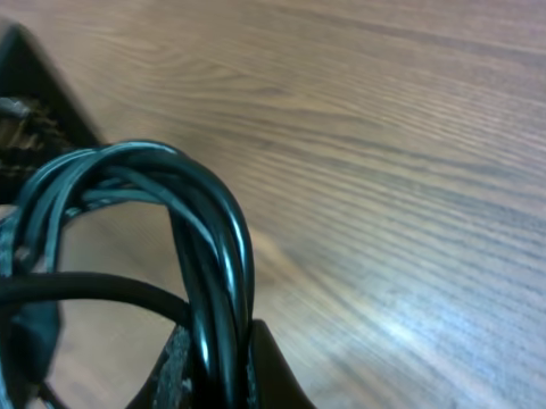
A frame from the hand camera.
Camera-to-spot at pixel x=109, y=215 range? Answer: 13 in
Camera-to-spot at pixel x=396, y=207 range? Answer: 10 in
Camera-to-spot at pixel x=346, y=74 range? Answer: 13 in
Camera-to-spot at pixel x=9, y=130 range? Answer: 5 in
